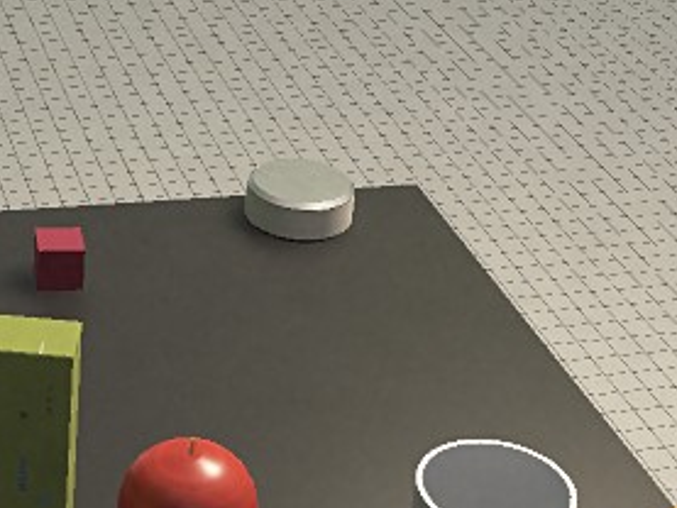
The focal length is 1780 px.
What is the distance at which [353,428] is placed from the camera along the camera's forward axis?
1.172 m

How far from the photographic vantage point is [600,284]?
281.8cm

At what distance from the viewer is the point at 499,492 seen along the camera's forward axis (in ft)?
3.310

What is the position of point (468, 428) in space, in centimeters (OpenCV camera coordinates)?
(8.5, 11.5, 118.7)

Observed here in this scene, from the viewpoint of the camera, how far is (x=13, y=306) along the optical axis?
125.7 centimetres

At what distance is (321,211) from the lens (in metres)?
1.370

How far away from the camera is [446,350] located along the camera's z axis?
1269 mm

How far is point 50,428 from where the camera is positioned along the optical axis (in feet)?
3.013

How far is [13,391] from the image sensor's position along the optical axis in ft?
2.977

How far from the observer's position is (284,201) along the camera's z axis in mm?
1368
